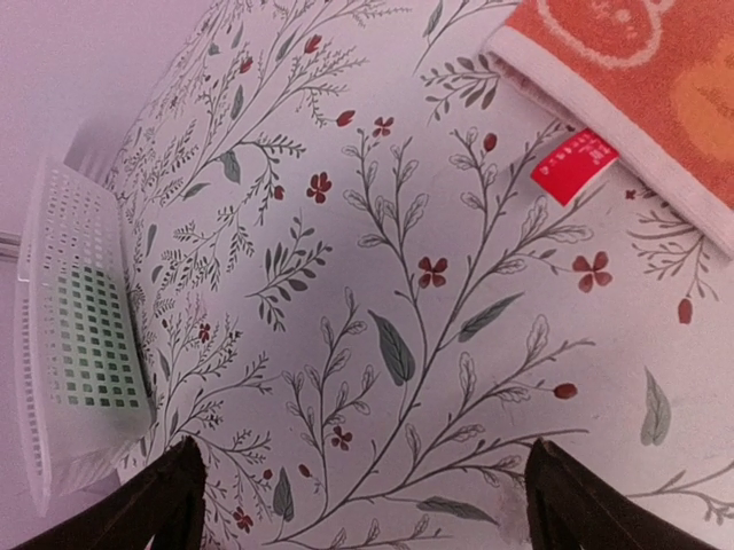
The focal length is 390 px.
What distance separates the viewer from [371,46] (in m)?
0.191

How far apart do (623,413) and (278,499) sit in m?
0.178

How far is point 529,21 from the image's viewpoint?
4.52 inches

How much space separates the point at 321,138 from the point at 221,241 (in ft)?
0.321

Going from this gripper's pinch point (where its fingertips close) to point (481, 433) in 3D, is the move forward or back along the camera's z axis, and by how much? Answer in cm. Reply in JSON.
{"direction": "forward", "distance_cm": 3.9}

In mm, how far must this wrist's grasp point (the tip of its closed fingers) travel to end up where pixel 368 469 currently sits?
75

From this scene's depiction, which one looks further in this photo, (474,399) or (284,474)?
(284,474)

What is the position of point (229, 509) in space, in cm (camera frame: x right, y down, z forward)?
(-8.8, 15.7, 21.3)

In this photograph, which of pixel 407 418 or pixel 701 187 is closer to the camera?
pixel 701 187

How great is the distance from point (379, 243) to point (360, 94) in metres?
0.083

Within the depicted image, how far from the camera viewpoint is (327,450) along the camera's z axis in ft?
0.569

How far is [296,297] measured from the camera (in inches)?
7.76

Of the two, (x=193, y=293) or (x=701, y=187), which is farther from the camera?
(x=193, y=293)

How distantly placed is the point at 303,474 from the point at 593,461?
5.43 inches

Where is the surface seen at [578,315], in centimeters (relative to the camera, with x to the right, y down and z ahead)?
(7.3, 1.6, 11.9)

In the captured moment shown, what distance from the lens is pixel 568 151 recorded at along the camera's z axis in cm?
10.9

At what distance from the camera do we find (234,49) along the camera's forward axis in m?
0.283

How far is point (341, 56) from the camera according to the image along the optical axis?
8.02 inches

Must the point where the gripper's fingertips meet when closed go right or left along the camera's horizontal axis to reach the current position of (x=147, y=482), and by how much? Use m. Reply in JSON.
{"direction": "left", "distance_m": 0.047}

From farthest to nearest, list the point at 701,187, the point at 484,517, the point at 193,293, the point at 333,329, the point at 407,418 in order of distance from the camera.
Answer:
1. the point at 193,293
2. the point at 333,329
3. the point at 407,418
4. the point at 484,517
5. the point at 701,187

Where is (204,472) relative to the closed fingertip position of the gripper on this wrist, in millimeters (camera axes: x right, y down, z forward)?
(-45, 5, 0)

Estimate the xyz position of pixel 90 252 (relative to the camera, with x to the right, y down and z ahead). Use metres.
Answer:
(-0.256, -0.016, 0.305)

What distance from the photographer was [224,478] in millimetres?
219

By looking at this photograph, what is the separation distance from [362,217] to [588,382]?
0.387ft

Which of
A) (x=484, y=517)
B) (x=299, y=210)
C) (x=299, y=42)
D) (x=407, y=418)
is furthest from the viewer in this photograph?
(x=299, y=42)

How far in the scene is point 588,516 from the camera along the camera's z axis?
0.196 ft

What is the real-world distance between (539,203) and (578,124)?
0.034 m
